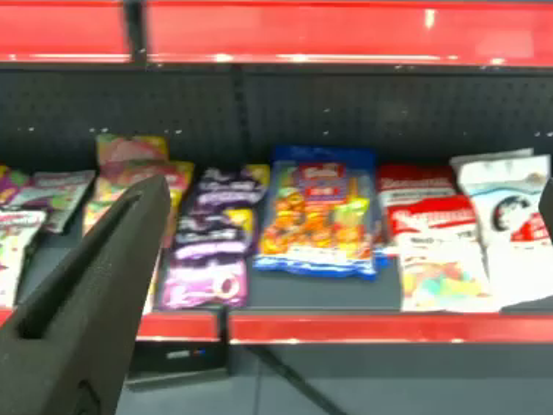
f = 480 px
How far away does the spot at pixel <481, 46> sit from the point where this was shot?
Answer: The camera is 0.307 metres from the spot at pixel <481, 46>.
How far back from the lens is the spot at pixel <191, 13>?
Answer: The spot at pixel <191, 13> sits about 0.321 metres away.
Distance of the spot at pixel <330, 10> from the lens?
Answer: The depth is 0.310 metres.
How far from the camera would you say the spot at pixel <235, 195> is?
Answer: I'd say 0.727 metres.
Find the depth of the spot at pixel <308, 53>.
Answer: 0.321 metres or so.
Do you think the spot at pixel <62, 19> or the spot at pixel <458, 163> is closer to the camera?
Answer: The spot at pixel <62, 19> is the nearer one.
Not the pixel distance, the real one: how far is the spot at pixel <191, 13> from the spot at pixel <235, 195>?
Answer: Somewhere around 0.420 metres.
